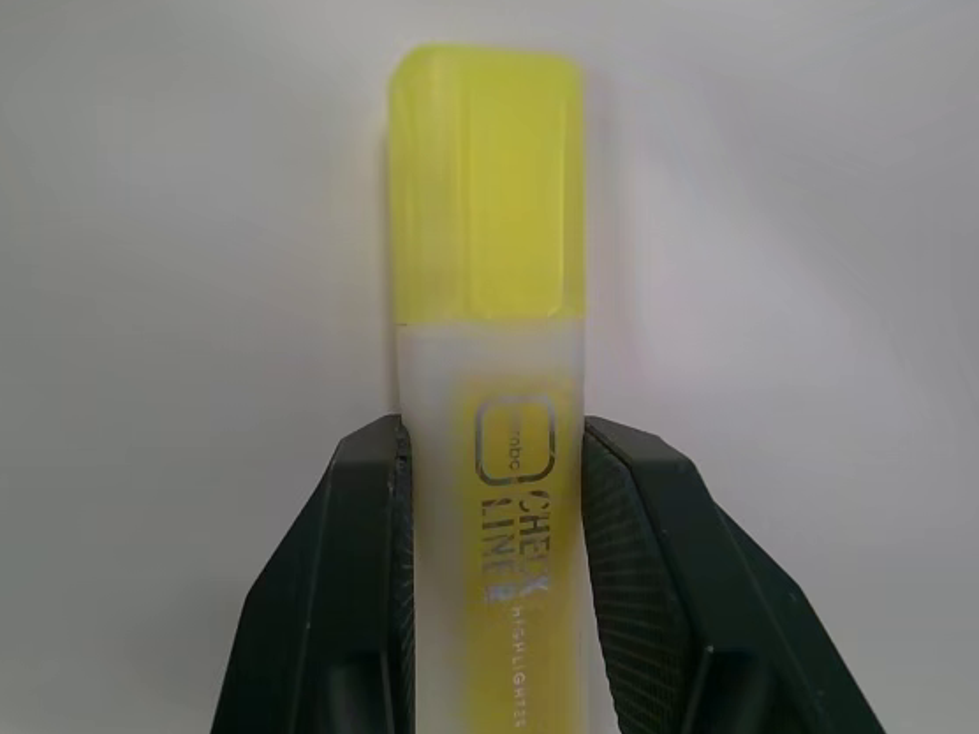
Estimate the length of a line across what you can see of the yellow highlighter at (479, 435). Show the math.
Physical size ≈ 2.2 cm
Endpoints: (411, 436), (580, 434)
Apparent size = sqrt((580 - 411)^2 + (436 - 434)^2) = 169 px
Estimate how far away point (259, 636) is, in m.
0.061
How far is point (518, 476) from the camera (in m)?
0.088
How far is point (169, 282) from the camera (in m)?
0.093
